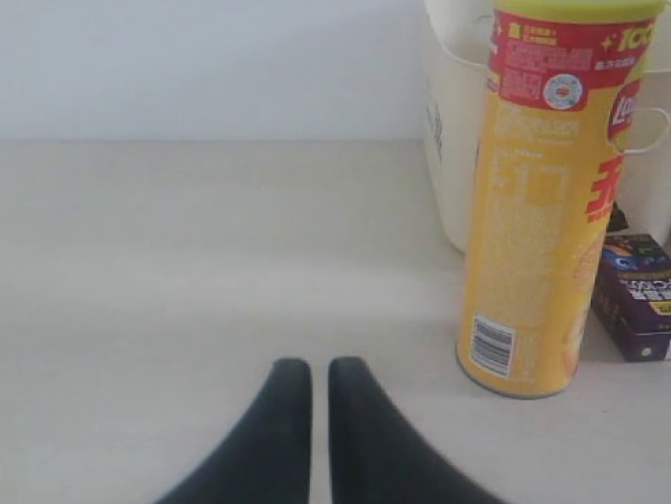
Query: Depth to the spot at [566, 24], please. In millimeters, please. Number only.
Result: 272
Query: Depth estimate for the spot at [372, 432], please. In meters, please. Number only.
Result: 0.088
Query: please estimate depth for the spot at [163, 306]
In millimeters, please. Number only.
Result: 446
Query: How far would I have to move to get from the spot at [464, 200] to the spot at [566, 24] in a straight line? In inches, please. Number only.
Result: 7.9
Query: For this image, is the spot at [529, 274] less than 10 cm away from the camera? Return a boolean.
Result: False
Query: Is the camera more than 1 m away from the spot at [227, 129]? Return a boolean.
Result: False
